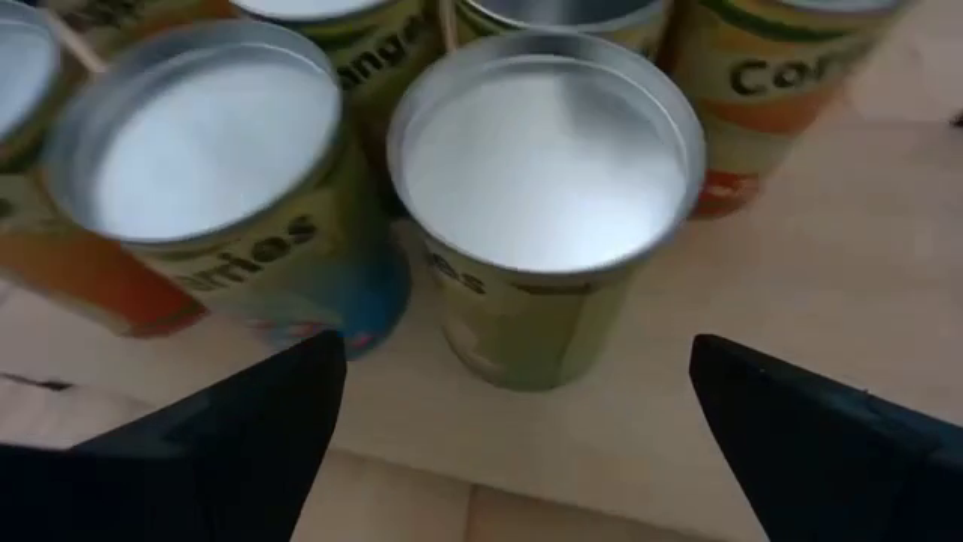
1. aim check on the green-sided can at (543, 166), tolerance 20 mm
No
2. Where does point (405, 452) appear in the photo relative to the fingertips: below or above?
Below
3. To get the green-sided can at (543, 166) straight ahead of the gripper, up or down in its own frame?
up
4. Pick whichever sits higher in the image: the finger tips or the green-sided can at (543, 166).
The green-sided can at (543, 166)
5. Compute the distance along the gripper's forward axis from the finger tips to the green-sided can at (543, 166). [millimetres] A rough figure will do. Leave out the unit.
10
